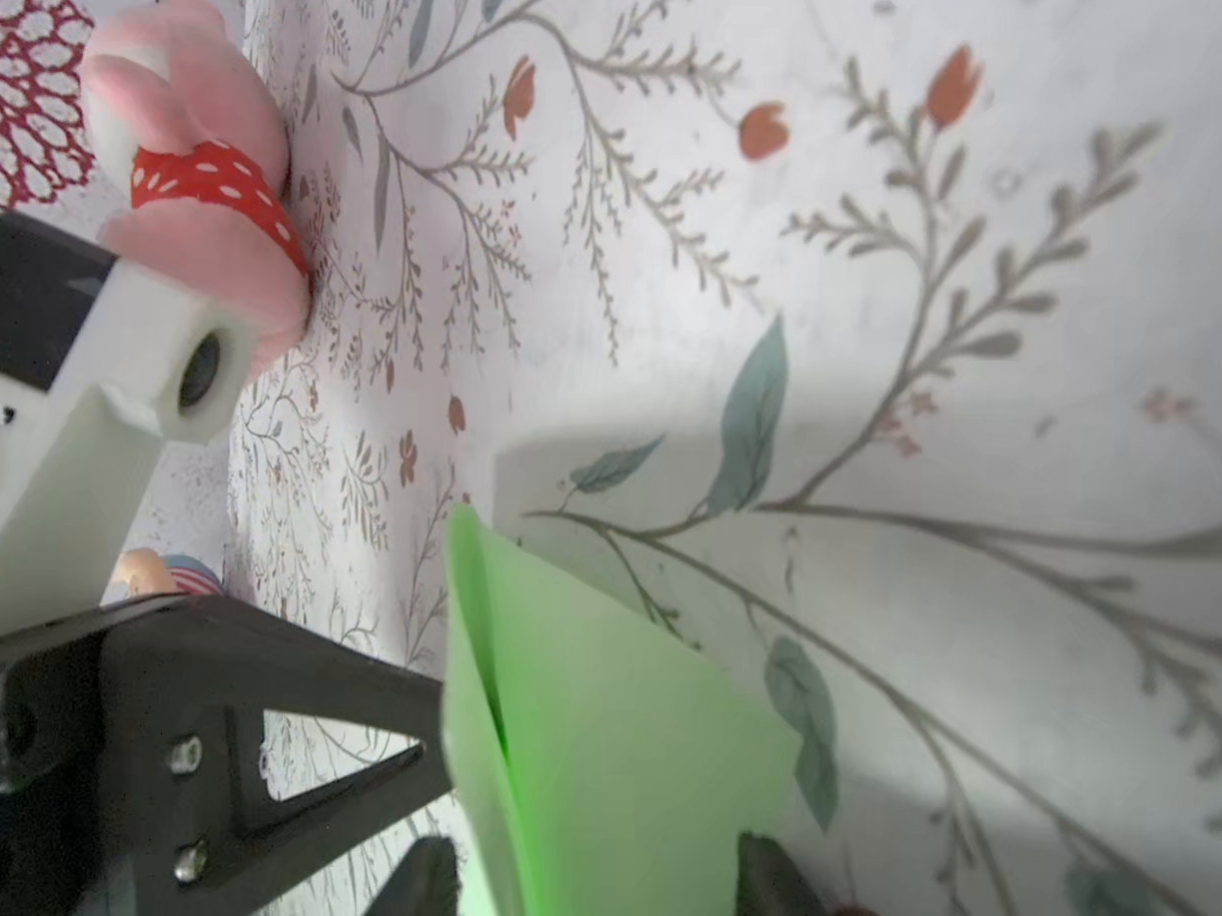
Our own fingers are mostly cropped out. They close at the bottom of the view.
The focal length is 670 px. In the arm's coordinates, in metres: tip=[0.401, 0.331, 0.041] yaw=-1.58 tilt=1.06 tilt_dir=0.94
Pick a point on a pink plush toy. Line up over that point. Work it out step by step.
Pink plush toy: pixel (179, 109)
Going straight down, the gripper lands at: (706, 836)
Error right in the image ≈ -0.245 m
Error up in the image ≈ 0.217 m
Image right, in the arm's axes = (cos(yaw), sin(yaw)) = (cos(-1.58), sin(-1.58)) = (-0.009, -1.000)
Image up, in the arm's axes = (-sin(yaw), cos(yaw)) = (1.000, -0.009)
Move = error right × image right + error up × image up = -0.245 × (-0.009, -1.000) + 0.217 × (1.000, -0.009) = (0.219, 0.243) m
New position = tip + move = (0.401, 0.331) + (0.219, 0.243) = (0.620, 0.574) m
Distance to move = √(0.219² + 0.243²) = 0.327 m
Lined up to begin with (within 0.02 m)? 0.327 ≥ 0.02, so no
